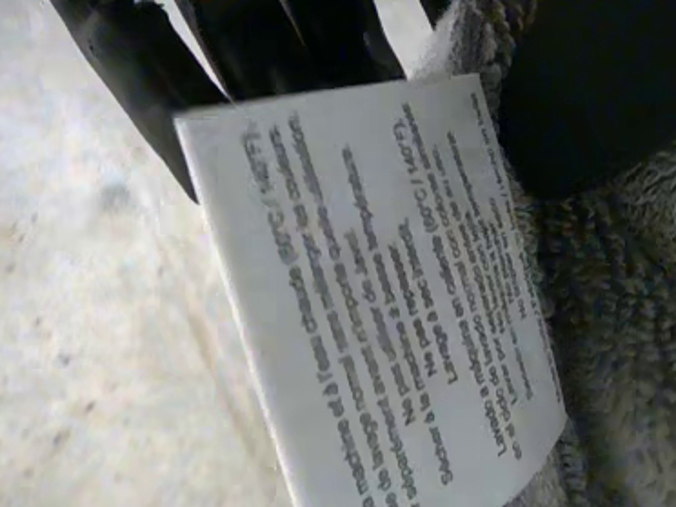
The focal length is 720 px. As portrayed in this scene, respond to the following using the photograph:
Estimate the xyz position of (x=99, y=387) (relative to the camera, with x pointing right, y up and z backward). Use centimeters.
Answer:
(-24.3, -13.7, -75.9)

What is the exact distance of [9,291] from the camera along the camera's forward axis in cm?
80.4

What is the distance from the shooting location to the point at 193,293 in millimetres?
834

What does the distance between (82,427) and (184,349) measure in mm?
125

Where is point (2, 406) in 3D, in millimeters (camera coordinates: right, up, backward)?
(-328, -149, -736)

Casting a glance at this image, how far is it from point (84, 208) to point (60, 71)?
0.753 feet

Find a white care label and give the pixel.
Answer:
(373, 333)

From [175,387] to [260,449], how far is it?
111mm

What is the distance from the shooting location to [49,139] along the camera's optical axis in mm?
920

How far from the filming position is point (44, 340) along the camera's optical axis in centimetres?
77.8

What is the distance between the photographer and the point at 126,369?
2.538 ft

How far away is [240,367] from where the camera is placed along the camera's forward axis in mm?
793

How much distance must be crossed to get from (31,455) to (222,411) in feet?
0.593

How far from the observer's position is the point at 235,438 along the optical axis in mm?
747

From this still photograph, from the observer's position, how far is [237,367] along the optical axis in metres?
0.793
